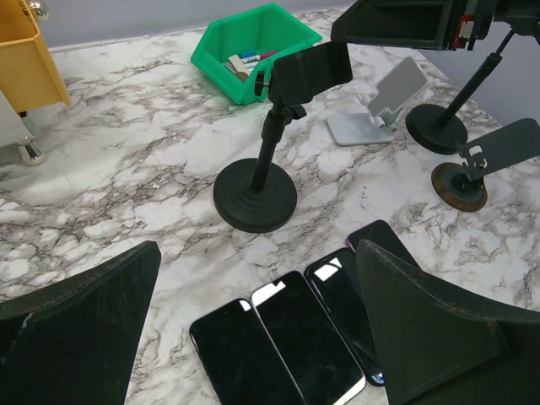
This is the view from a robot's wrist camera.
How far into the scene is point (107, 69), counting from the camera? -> Approx. 52.6 cm
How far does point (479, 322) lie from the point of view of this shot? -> Approx. 6.2 cm
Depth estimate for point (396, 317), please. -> Approx. 10.2 cm
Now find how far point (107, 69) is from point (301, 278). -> Approx. 44.8 cm
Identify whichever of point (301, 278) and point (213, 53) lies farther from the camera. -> Point (213, 53)
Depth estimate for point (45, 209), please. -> Approx. 38.7 cm
